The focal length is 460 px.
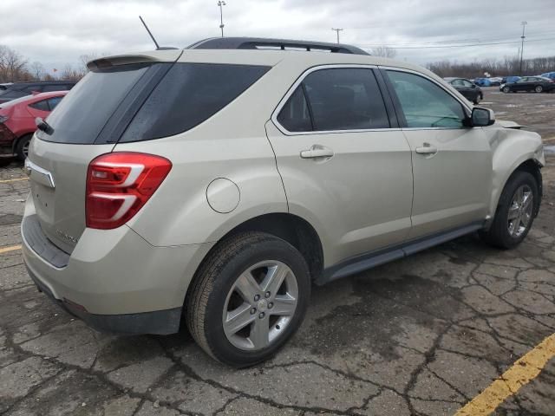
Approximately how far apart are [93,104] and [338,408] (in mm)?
2074

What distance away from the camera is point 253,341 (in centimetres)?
261

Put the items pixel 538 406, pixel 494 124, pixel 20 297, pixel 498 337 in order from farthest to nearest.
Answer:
pixel 494 124, pixel 20 297, pixel 498 337, pixel 538 406

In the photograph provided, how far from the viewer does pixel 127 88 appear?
2.41 meters

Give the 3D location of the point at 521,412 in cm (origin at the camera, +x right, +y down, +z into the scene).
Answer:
(121, 102, 231)

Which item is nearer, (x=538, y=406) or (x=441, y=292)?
(x=538, y=406)

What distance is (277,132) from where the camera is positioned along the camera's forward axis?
2.61m

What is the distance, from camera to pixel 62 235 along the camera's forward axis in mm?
2461

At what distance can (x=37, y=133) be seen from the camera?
2.94 metres

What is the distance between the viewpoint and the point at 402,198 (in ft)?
10.6

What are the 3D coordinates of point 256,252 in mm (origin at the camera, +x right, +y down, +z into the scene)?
(-112, 236, 2451)

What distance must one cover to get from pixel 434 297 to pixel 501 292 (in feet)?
1.81

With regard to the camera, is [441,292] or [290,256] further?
[441,292]

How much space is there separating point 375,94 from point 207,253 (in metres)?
1.68

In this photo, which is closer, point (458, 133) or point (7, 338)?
point (7, 338)

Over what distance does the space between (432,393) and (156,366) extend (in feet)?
5.04

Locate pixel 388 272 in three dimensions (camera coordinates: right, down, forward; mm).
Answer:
(951, 551, 3959)

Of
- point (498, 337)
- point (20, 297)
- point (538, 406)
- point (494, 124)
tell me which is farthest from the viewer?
point (494, 124)

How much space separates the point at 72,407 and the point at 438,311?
2.40 meters

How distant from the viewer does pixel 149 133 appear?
2.25 metres

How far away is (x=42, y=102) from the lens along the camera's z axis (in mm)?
9398

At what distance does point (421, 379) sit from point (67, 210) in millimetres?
2095

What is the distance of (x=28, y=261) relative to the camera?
276 cm
